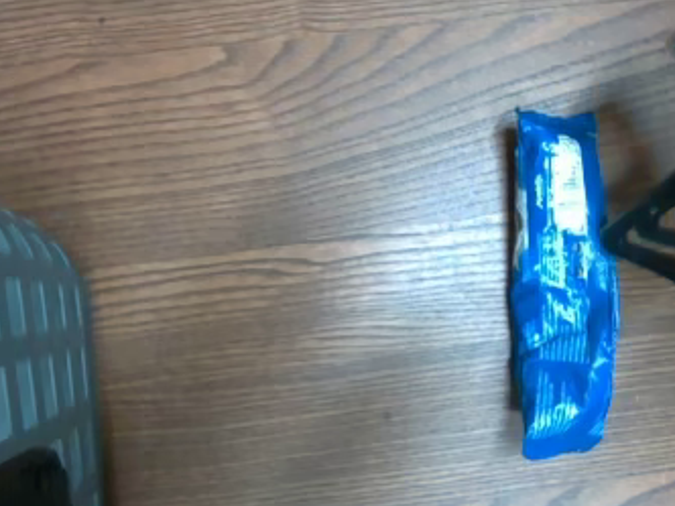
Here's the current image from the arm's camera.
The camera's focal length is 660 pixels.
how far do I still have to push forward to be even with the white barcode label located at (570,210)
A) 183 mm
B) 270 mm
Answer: B
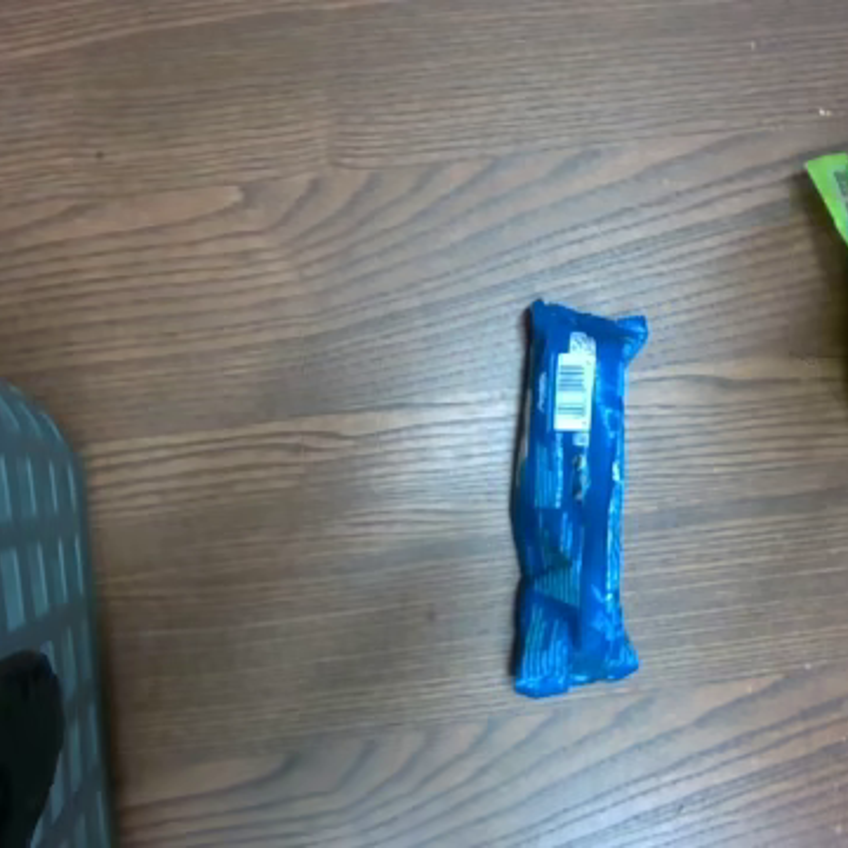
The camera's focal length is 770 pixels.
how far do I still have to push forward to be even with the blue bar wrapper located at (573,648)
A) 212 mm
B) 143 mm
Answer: A
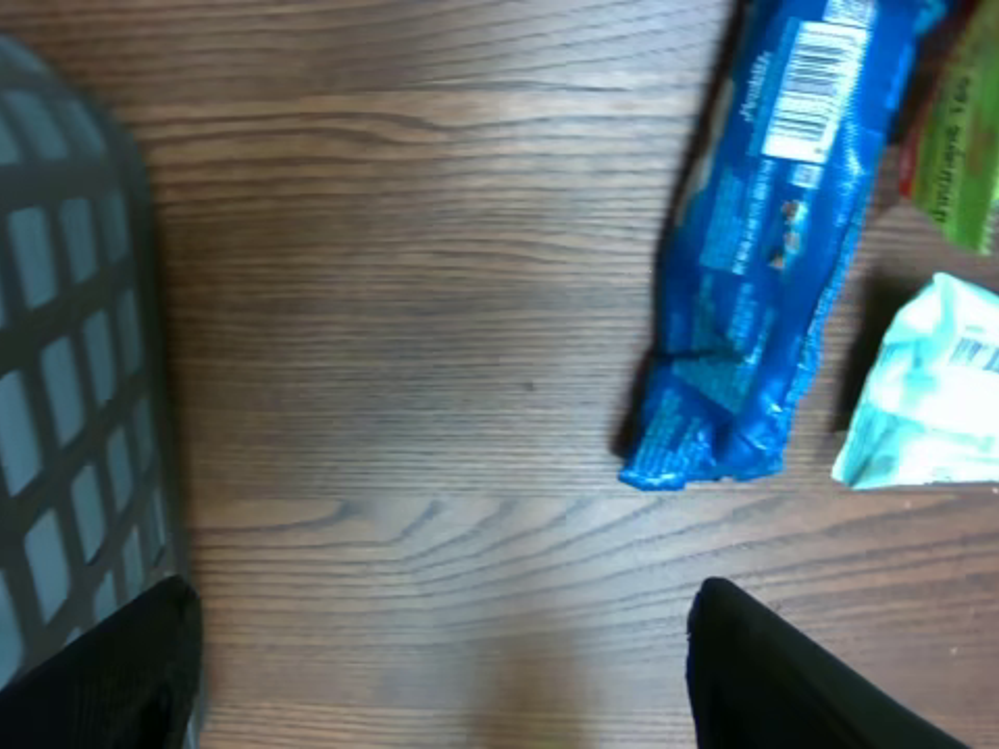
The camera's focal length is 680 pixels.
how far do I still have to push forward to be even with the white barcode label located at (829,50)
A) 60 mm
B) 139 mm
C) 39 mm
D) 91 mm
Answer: B
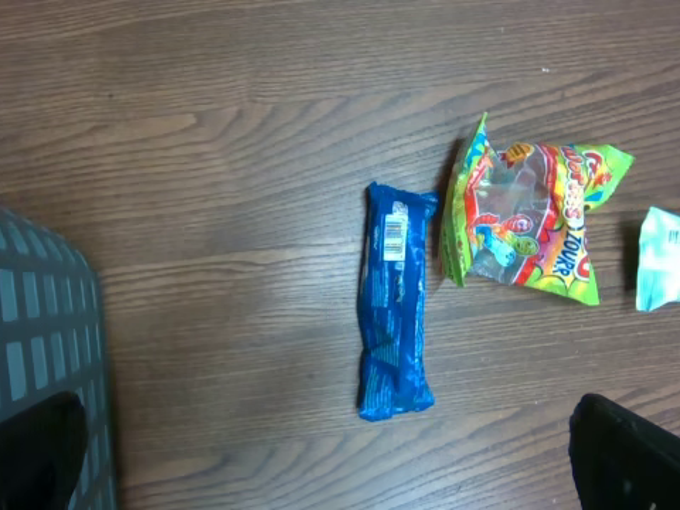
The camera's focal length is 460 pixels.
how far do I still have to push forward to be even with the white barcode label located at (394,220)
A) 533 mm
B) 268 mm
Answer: B
